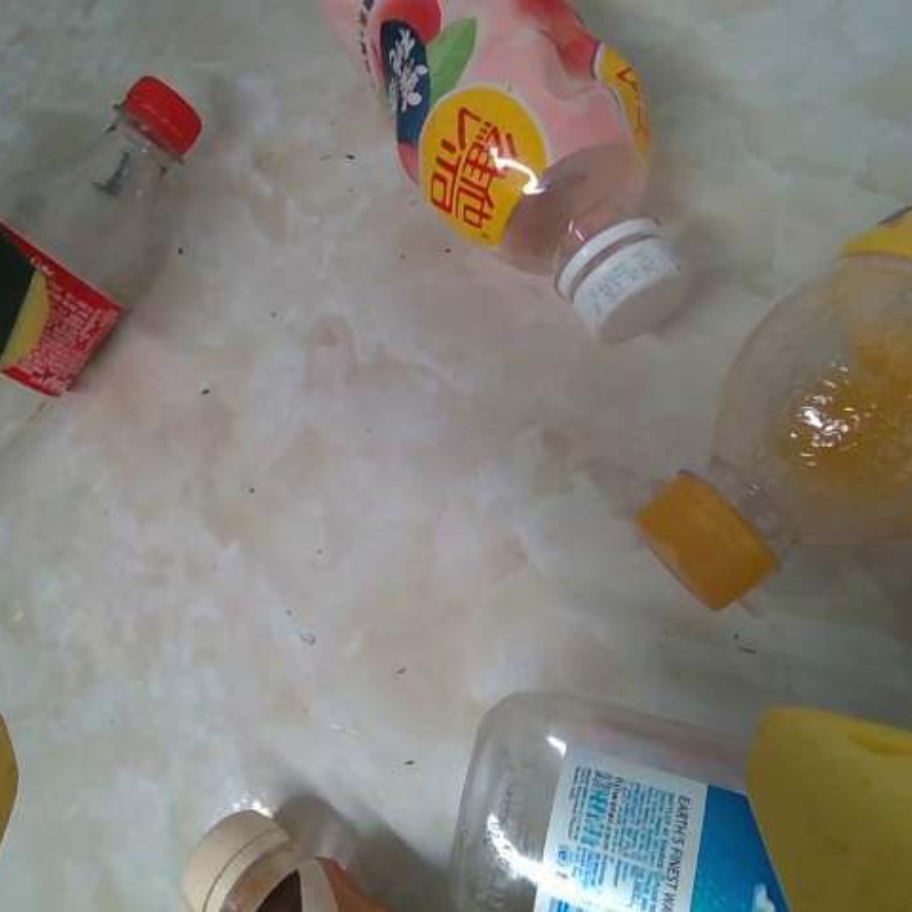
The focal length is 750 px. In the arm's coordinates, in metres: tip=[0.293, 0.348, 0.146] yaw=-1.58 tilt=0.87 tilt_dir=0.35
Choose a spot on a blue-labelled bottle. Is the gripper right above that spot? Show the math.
Blue-labelled bottle: pixel (624, 829)
Spot straight below the gripper: (518, 739)
Gap right in the image ≈ 0.020 m
Gap up in the image ≈ -0.017 m
Image right, in the arm's axes = (cos(yaw), sin(yaw)) = (cos(-1.58), sin(-1.58)) = (-0.009, -1.000)
Image up, in the arm's axes = (-sin(yaw), cos(yaw)) = (1.000, -0.009)
Move = gap right × image right + gap up × image up = 0.020 × (-0.009, -1.000) + (-0.017) × (1.000, -0.009) = (-0.017, -0.020) m
New position = tip + move = (0.293, 0.348) + (-0.017, -0.020) = (0.276, 0.328) m
Distance to move = √((-0.017)² + (-0.020)²) = 0.026 m
Lined up (within 0.02 m)? 0.026 ≥ 0.02, so no
